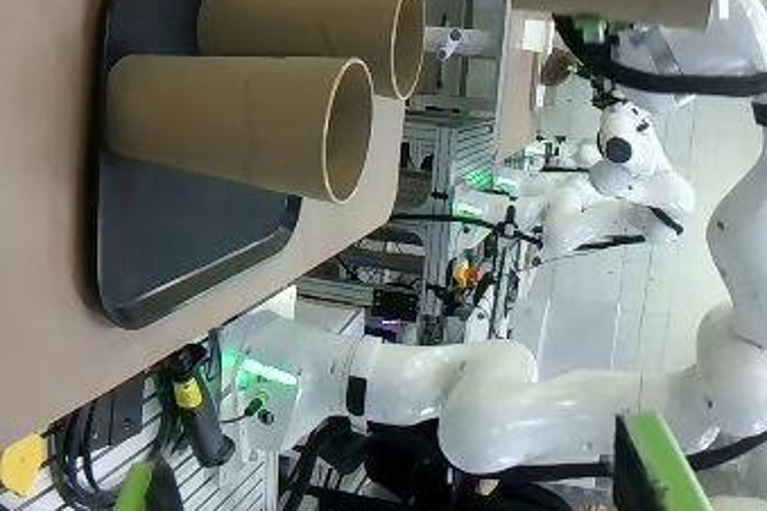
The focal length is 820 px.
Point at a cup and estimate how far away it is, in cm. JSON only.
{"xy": [369, 21], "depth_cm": 54.2}
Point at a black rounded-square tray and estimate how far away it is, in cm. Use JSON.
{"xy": [173, 231], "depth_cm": 64.0}
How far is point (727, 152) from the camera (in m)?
4.584
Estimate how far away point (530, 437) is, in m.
0.969
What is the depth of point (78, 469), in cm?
71.0
